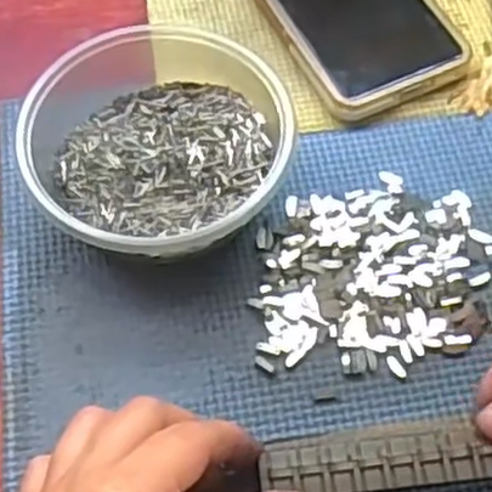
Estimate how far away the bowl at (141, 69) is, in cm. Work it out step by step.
Edges: (14, 139), (297, 139)
Real size ~ 12.3 cm
Size in pixels = 297 - 14 = 283 px
Focal length ~ 820 px
Distance from the camera = focal length * real size / size in pixels = 820 * 12.3 / 283 = 35.6 cm
